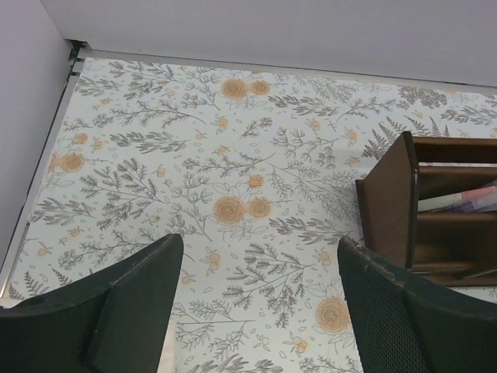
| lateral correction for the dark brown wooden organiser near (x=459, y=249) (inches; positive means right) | 9 |
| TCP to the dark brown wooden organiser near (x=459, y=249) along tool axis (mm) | 125 |
